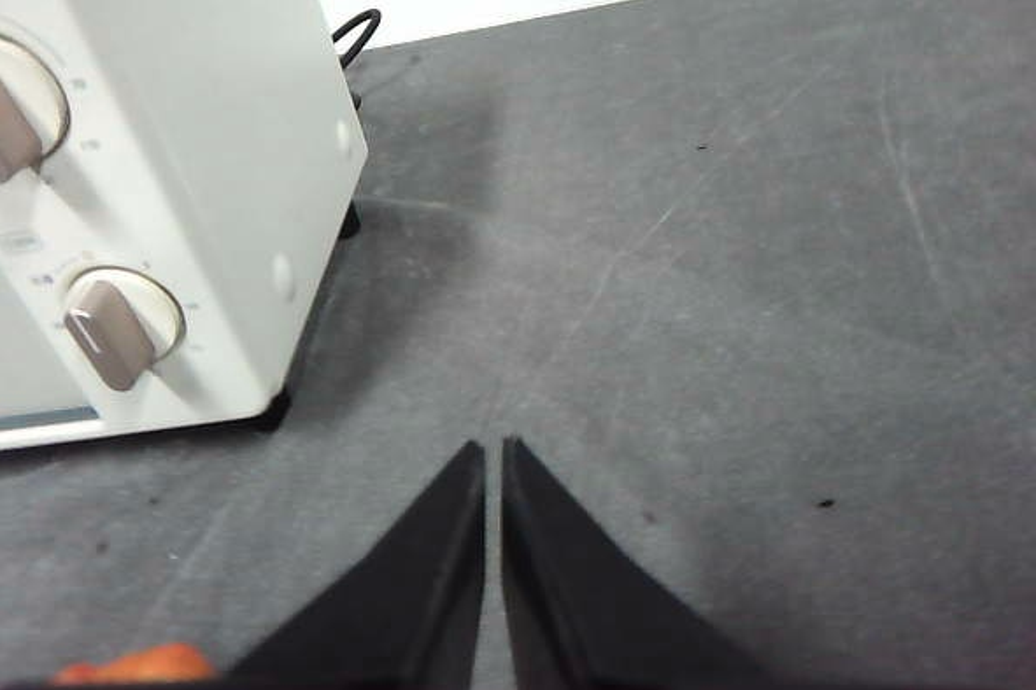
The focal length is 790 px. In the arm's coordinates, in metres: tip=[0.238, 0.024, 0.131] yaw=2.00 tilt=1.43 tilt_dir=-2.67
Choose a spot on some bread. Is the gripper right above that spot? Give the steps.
Bread: at (139, 666)
Going straight down, the gripper lands: below the image
Gap right in the image ≈ -0.132 m
Gap up in the image ≈ 0.052 m
Image right, in the arm's axes = (cos(yaw), sin(yaw)) = (cos(2.00), sin(2.00)) = (-0.416, 0.909)
Image up, in the arm's axes = (-sin(yaw), cos(yaw)) = (-0.909, -0.416)
Move = gap right × image right + gap up × image up = -0.132 × (-0.416, 0.909) + 0.052 × (-0.909, -0.416) = (0.008, -0.142) m
New position = tip + move = (0.238, 0.024) + (0.008, -0.142) = (0.246, -0.118) m
Length of the move = √(0.008² + (-0.142)²) = 0.142 m
Lined up (within 0.02 m)? 0.142 ≥ 0.02, so no
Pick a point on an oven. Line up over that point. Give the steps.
Oven: at (127, 140)
Going straight down, the gripper lands: below the image
Gap right in the image ≈ -0.096 m
Gap up in the image ≈ 0.118 m
Image right, in the arm's axes = (cos(yaw), sin(yaw)) = (cos(2.00), sin(2.00)) = (-0.416, 0.909)
Image up, in the arm's axes = (-sin(yaw), cos(yaw)) = (-0.909, -0.416)
Move = gap right × image right + gap up × image up = -0.096 × (-0.416, 0.909) + 0.118 × (-0.909, -0.416) = (-0.067, -0.136) m
New position = tip + move = (0.238, 0.024) + (-0.067, -0.136) = (0.171, -0.112) m
Length of the move = √((-0.067)² + (-0.136)²) = 0.152 m
Lined up already (within 0.02 m)? 0.152 ≥ 0.02, so no
